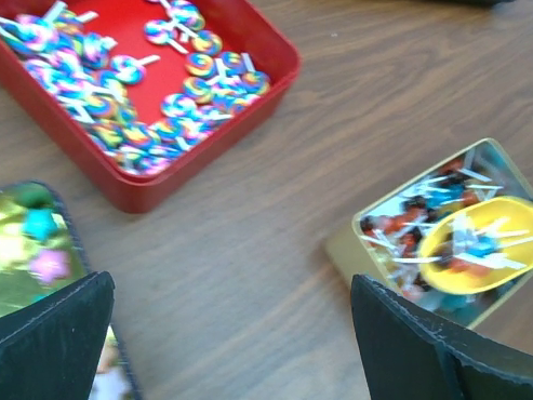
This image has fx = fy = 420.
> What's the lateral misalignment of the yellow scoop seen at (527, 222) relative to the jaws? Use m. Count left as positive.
-0.224
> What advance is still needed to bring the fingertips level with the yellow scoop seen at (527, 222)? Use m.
0.132
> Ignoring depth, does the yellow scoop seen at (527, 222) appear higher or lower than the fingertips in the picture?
higher
